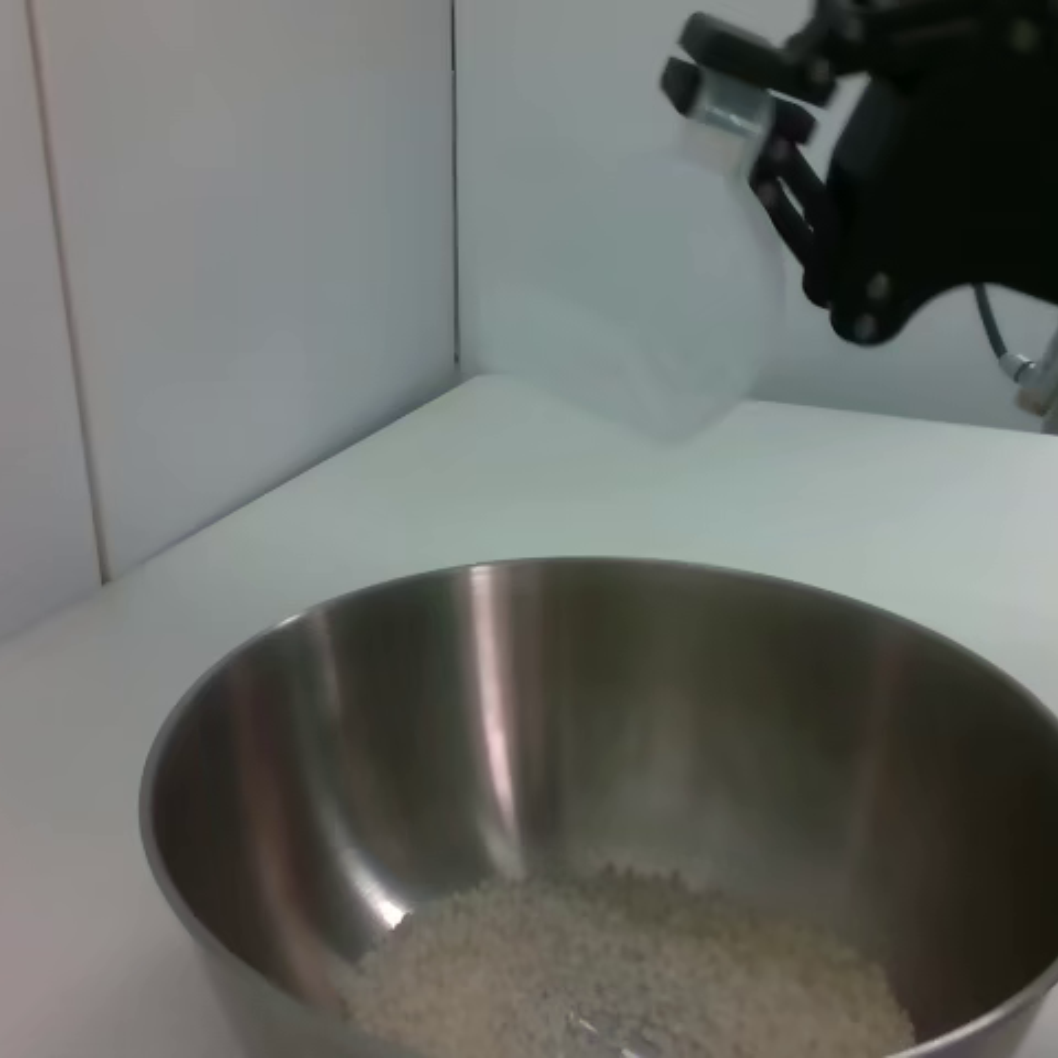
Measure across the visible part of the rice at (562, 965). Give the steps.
True size ≈ 13.9 cm
Edges: (358, 965), (878, 965)
Apparent size = 878 - 358 = 520 px
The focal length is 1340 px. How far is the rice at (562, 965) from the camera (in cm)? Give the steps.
Distance = focal length × true size / apparent size = 1340 × 13.9 / 520 = 35.8 cm
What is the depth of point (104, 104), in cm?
56.2
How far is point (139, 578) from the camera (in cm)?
62.2
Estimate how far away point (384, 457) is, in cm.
77.4
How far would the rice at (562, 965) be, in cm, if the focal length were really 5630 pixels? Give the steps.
Distance = focal length × true size / apparent size = 5630 × 13.9 / 520 = 150.5 cm
